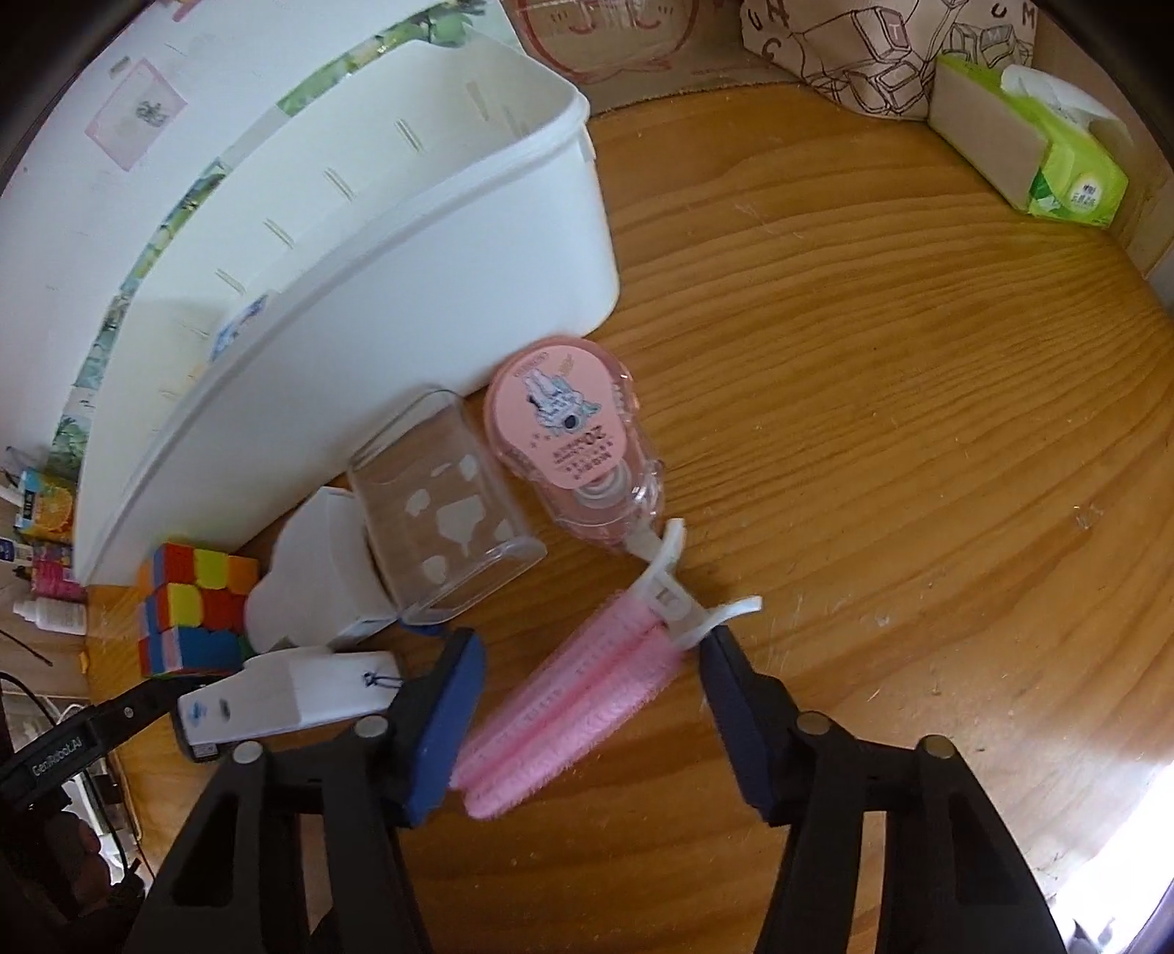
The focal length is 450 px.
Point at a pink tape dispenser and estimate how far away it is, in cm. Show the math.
Pixel: (560, 405)
Endpoints: (538, 489), (637, 403)
Size in pixels = √((637 − 538)² + (489 − 403)²) = 131 px
Real size ≈ 3.9 cm
Distance from the camera = focal length × real size ÷ size in pixels = 450 × 3.9 ÷ 131 = 13.4 cm
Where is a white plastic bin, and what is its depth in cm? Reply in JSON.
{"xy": [422, 227], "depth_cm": 7.9}
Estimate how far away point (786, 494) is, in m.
0.13
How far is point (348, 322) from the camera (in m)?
0.10
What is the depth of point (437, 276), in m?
0.10
